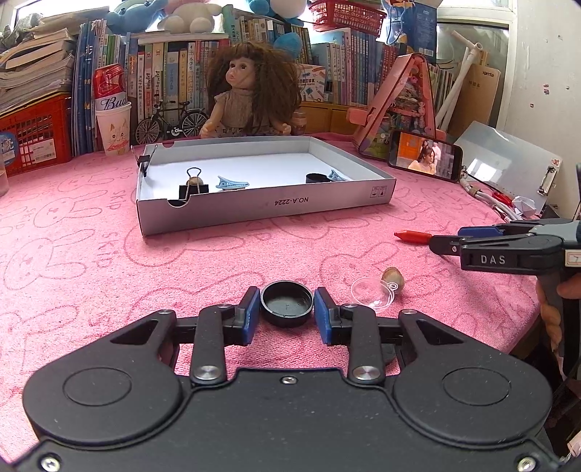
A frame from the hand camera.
- the black round cap at 286,304 distance from lens (inches): 6
- lens-to-doll at 246,98 distance (inches): 19
- depth at the spot at 427,146 (inches): 19
- camera depth of the white box at 260,207 (inches): 10
- range to the spot at 68,313 (inches): 5
- line length the white box at 260,207 to the spot at 202,76 (inches): 17
